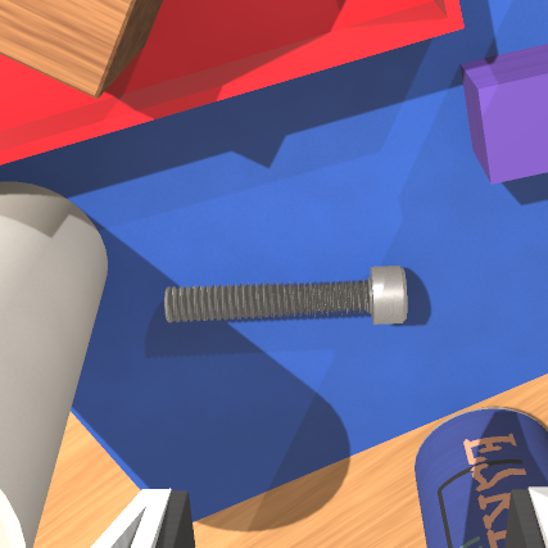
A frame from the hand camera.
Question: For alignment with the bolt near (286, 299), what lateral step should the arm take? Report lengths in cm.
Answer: left 1.9 cm

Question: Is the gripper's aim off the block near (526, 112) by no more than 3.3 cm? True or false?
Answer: false

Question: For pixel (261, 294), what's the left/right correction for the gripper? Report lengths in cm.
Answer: left 2.7 cm

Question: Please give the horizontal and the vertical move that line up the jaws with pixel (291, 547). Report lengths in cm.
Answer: left 2.2 cm / down 16.5 cm

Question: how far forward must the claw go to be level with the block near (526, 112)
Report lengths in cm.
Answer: approximately 11.9 cm

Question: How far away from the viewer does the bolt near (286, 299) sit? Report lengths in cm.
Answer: approximately 24.2 cm

